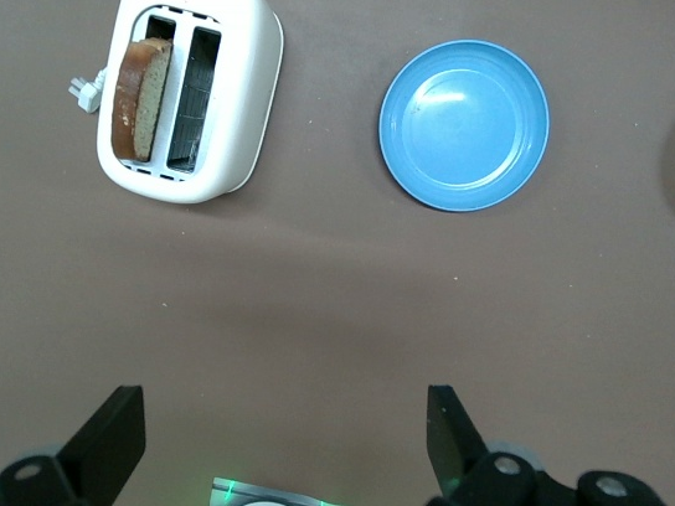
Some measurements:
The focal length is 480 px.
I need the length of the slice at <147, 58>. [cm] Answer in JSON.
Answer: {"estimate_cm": 10.4}
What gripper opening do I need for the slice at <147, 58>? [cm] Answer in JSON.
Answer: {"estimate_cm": 4.1}
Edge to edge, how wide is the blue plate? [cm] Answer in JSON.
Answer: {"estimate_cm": 19.5}
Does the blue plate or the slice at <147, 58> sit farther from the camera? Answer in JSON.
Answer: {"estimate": "blue plate"}
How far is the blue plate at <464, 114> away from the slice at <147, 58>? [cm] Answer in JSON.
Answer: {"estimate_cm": 36.2}
